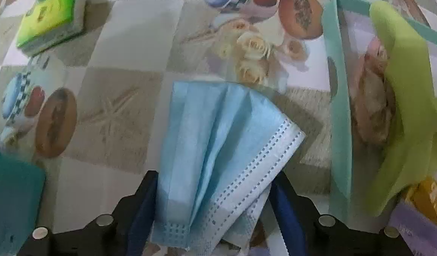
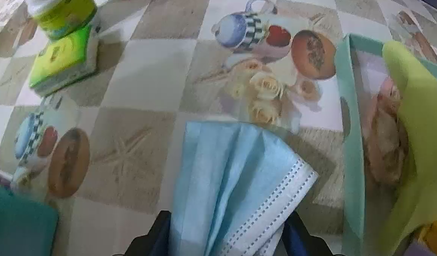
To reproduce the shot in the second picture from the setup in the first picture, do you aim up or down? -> up
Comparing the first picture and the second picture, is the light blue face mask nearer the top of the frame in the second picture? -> no
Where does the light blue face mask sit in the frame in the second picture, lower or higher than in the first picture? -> lower
